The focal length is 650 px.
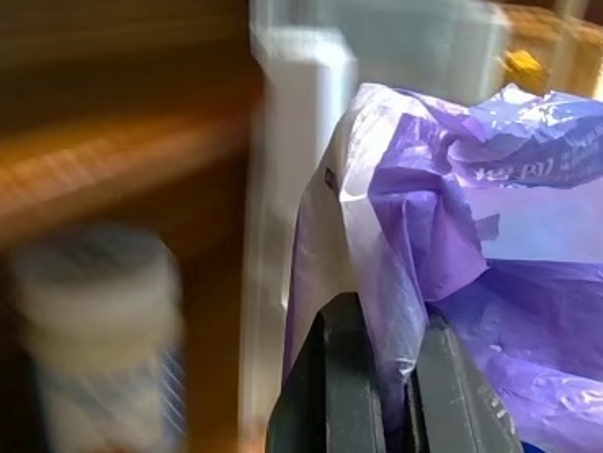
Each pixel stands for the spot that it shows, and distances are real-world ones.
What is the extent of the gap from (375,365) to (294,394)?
10 millimetres

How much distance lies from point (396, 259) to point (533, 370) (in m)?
0.044

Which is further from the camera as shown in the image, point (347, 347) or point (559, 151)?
point (559, 151)

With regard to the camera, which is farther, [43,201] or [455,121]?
[43,201]

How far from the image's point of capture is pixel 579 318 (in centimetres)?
11.7

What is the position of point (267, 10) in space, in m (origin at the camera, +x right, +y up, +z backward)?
(-0.015, 0.096, -0.296)

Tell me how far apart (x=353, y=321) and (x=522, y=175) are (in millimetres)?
51

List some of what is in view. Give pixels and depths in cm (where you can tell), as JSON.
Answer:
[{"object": "white bottles", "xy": [103, 354]}, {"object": "wrap", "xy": [576, 313], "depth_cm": 11.7}]

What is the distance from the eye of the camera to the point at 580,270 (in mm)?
119

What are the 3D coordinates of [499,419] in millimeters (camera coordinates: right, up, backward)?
(23, -22, -71)

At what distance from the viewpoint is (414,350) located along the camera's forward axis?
0.079 m

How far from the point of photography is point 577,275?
0.389 ft

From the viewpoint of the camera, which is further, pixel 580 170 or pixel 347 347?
pixel 580 170

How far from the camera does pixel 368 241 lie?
0.290 feet

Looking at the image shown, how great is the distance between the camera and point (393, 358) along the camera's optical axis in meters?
0.078

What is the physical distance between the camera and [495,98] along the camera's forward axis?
11.9 centimetres

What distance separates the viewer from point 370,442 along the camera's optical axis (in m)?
0.067

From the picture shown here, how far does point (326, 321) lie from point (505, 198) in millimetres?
49
